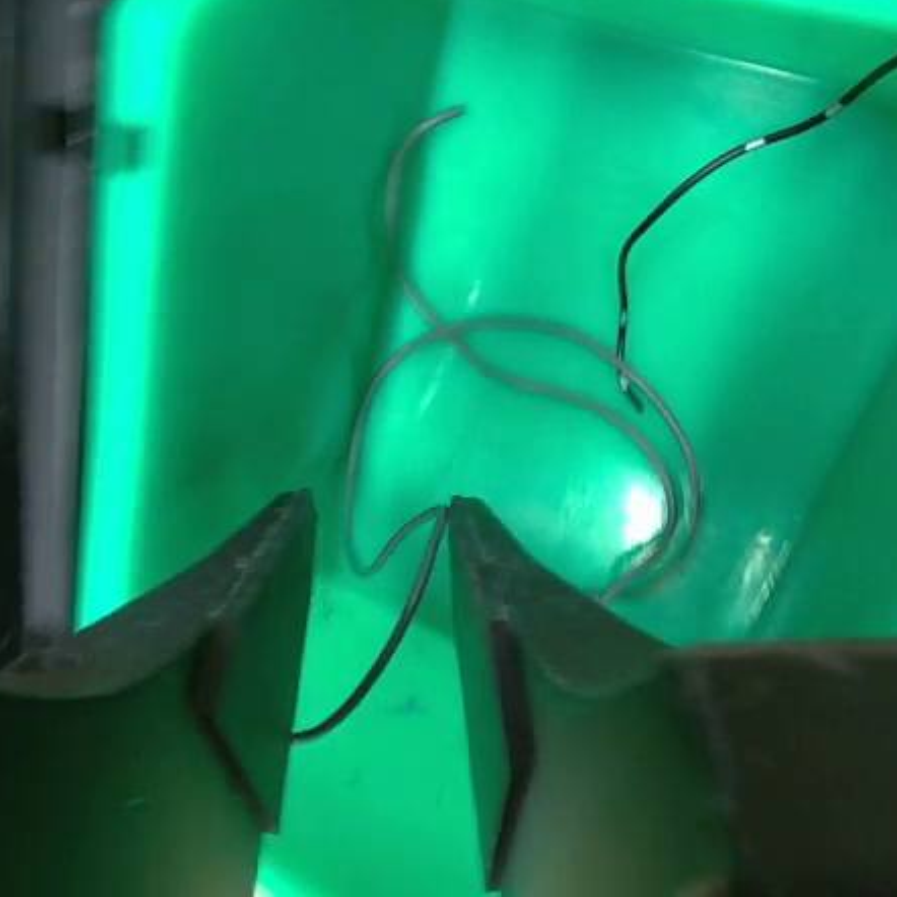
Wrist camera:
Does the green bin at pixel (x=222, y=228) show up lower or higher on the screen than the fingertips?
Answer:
In the photo, the green bin at pixel (x=222, y=228) appears higher than the fingertips.
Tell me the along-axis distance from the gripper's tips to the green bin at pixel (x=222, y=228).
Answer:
Approximately 1.5 cm.
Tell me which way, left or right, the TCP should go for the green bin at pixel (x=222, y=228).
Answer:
My answer: left.
